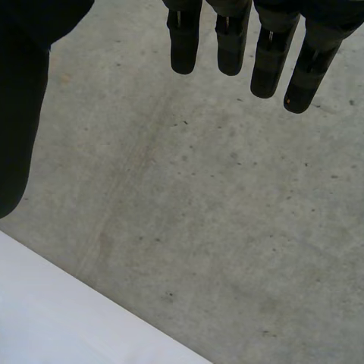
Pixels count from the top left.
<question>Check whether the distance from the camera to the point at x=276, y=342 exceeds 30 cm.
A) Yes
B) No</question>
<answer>A)</answer>
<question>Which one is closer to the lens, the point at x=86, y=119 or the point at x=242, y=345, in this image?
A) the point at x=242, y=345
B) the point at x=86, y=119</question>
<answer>A)</answer>
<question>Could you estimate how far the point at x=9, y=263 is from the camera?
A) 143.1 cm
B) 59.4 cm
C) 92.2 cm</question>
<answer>B)</answer>
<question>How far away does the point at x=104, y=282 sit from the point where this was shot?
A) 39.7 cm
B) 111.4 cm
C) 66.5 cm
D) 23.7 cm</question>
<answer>C)</answer>
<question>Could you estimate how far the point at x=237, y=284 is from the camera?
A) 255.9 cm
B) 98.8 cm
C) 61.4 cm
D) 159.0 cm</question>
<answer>C)</answer>
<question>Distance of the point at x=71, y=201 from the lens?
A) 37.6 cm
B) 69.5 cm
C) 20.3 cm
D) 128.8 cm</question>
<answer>B)</answer>
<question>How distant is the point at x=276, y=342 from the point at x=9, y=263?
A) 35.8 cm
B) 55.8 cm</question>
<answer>B)</answer>
